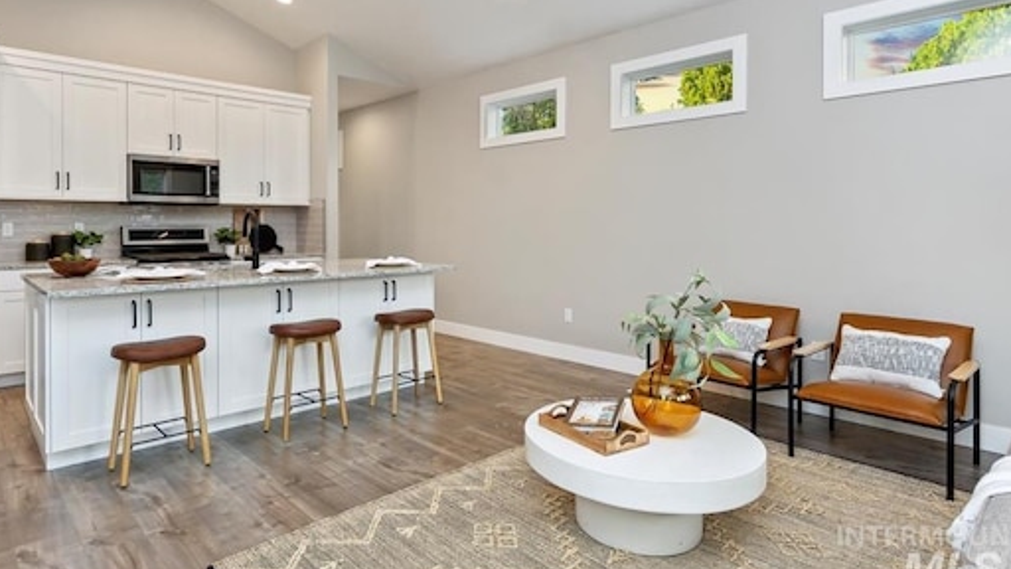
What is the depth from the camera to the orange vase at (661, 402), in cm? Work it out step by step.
Edges: (630, 403), (701, 403)
Physical size across the view ≈ 29.0 cm
Size in the image = 701 - 630 = 71 px
Focal length ≈ 610 px
Distance from the camera = focal length · physical size / size in the image = 610 · 29.0 / 71 = 249.2 cm
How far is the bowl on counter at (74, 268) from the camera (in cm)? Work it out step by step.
Edges: (48, 262), (100, 262)
Physical size across the view ≈ 29.2 cm
Size in the image = 100 - 48 = 52 px
Distance from the camera = focal length · physical size / size in the image = 610 · 29.2 / 52 = 342.5 cm
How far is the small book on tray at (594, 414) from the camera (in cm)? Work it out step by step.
Edges: (567, 414), (620, 414)
Physical size across the view ≈ 22.2 cm
Size in the image = 620 - 567 = 53 px
Distance from the camera = focal length · physical size / size in the image = 610 · 22.2 / 53 = 255.5 cm
